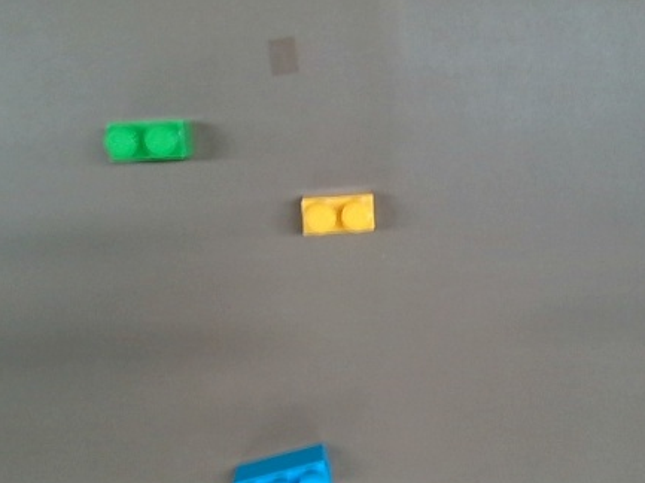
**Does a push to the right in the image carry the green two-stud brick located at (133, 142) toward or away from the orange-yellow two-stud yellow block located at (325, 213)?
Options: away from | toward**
toward

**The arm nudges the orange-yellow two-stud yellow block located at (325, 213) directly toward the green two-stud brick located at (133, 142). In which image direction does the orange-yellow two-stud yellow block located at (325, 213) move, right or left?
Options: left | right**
left

